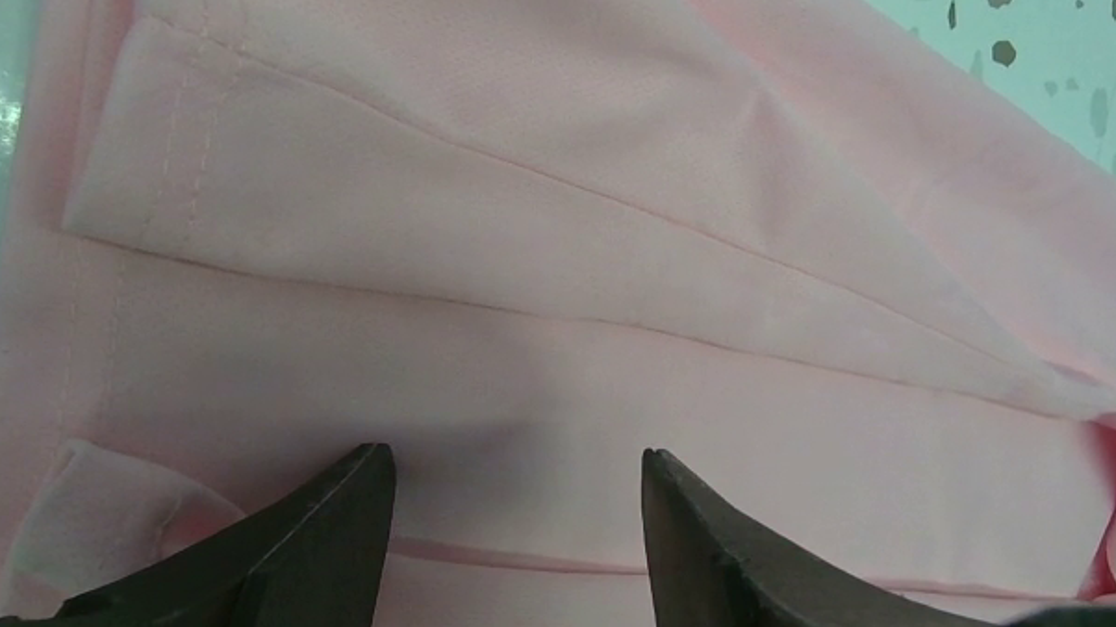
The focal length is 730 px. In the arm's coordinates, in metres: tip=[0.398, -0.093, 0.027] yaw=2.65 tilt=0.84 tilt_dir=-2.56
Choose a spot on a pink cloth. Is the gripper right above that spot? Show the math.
Pink cloth: at (525, 190)
Where the gripper would land: (483, 444)
Error right in the image: about 0.010 m
Error up in the image: about 0.056 m
Image right, in the arm's axes = (cos(yaw), sin(yaw)) = (cos(2.65), sin(2.65)) = (-0.882, 0.472)
Image up, in the arm's axes = (-sin(yaw), cos(yaw)) = (-0.472, -0.882)
Move = error right * image right + error up * image up = 0.010 * (-0.882, 0.472) + 0.056 * (-0.472, -0.882) = (-0.035, -0.045) m
New position = tip + move = (0.398, -0.093) + (-0.035, -0.045) = (0.363, -0.138) m
Length of the move = sqrt((-0.035)^2 + (-0.045)^2) = 0.057 m
Lined up (within 0.02 m)? 0.057 >= 0.02, so no
